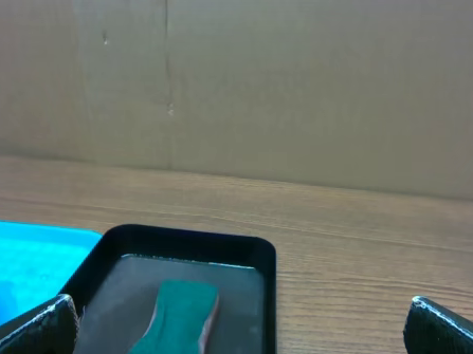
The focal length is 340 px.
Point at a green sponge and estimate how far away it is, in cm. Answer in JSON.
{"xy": [168, 349], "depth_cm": 25.8}
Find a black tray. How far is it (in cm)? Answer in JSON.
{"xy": [134, 246], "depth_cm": 39.5}
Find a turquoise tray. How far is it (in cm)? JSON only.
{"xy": [15, 259], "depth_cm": 38.0}
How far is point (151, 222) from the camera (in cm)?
47.4
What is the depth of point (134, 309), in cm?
32.8
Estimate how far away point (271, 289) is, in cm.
33.8
